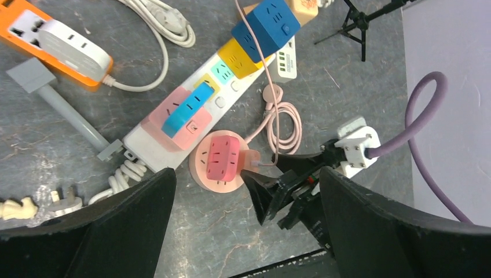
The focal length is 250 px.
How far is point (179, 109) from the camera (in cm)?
24.9
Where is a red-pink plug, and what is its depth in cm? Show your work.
Location: (226, 144)
Opposite edges: (220, 180), (226, 135)
Size in pixels = √((226 - 220)² + (180 - 135)²) = 45 px
Physical size ≈ 6.3 cm
Depth = focal length · physical size / size in pixels = 250 · 6.3 / 45 = 35.0 cm
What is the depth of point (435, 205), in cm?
76.3
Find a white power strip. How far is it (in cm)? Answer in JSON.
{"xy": [159, 158], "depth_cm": 34.5}
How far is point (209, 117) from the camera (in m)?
0.326
